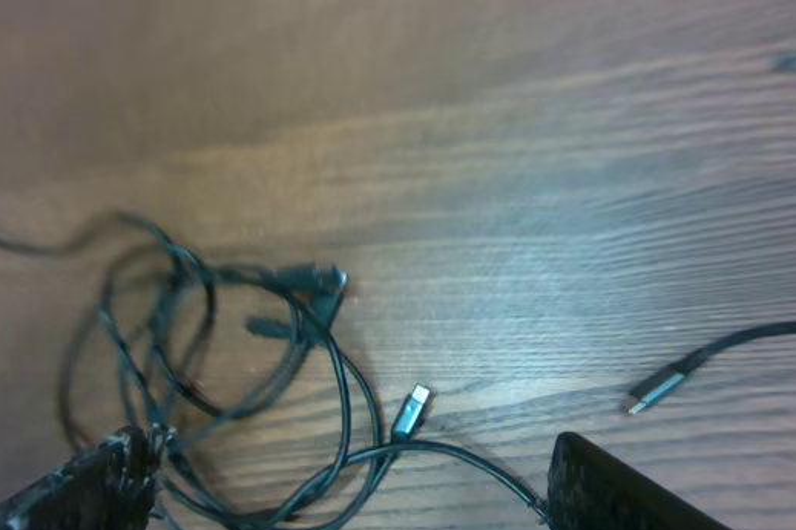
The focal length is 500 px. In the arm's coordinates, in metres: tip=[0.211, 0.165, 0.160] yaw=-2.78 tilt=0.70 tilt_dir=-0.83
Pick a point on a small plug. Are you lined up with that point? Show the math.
Small plug: at (410, 418)
Going straight down, the gripper lands at: (460, 410)
Gap right in the picture ≈ -0.024 m
Gap up in the picture ≈ -0.005 m
Picture right, in the arm's axes = (cos(yaw), sin(yaw)) = (cos(-2.78), sin(-2.78)) = (-0.935, -0.354)
Picture up, in the arm's axes = (-sin(yaw), cos(yaw)) = (0.354, -0.935)
Move = gap right × picture right + gap up × picture up = -0.024 × (-0.935, -0.354) + (-0.005) × (0.354, -0.935) = (0.021, 0.013) m
Target = tip + move = (0.211, 0.165) + (0.021, 0.013) = (0.232, 0.178) m
Distance to move = √(0.021² + 0.013²) = 0.025 m
Lined up (within 0.02 m)? 0.025 ≥ 0.02, so no
